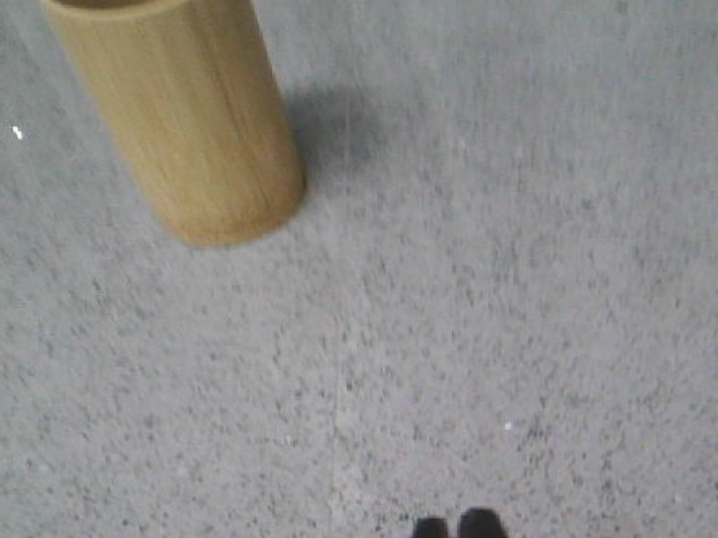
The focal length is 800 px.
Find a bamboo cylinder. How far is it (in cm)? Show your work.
Position in the image: (170, 60)
Edge pixels: (109, 130), (264, 52)
Span in the image = √((264 − 109)² + (130 − 52)²) = 174 px
True span ≈ 7.3 cm
Distance from the camera = focal length × true span ÷ span in the image = 800 × 7.3 ÷ 174 = 33.6 cm
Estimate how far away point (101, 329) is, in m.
0.37
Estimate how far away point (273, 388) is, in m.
0.35
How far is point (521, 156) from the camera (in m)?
0.42
